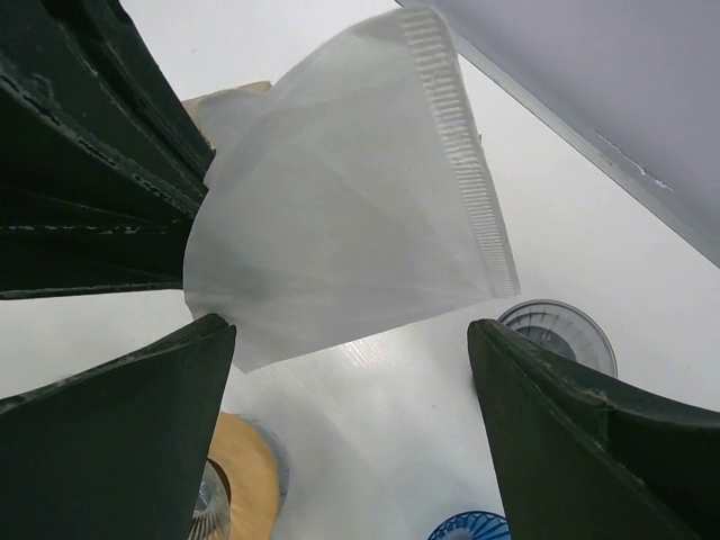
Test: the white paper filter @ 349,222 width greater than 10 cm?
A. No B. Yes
A

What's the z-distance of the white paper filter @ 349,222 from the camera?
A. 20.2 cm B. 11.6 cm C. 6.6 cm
B

